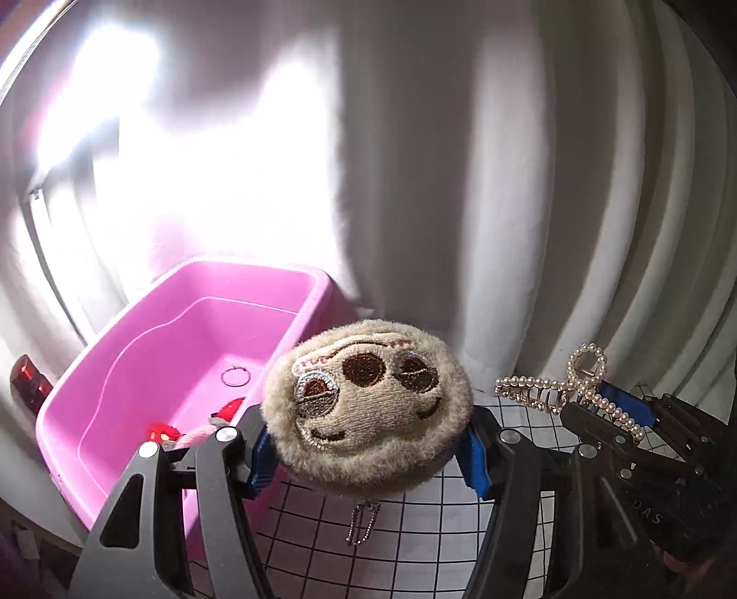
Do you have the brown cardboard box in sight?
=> No.
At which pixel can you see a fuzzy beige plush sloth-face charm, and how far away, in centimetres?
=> (366, 406), 8 cm
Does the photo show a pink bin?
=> Yes.
